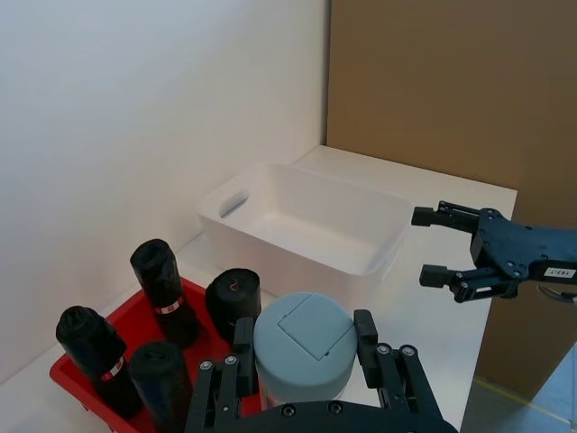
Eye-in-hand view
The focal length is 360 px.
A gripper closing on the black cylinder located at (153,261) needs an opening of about 36 millimeters.
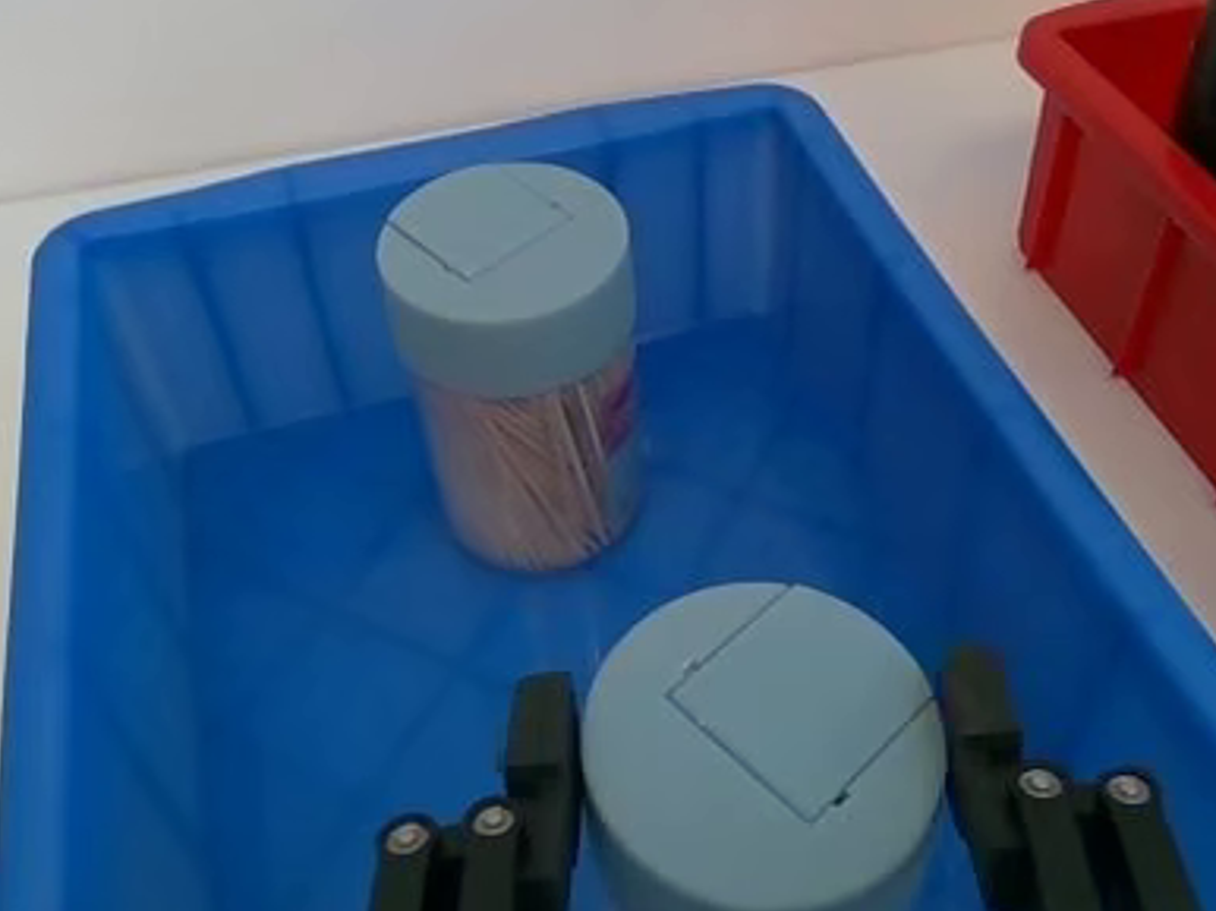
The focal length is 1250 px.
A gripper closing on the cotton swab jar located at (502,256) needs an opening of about 41 millimeters.
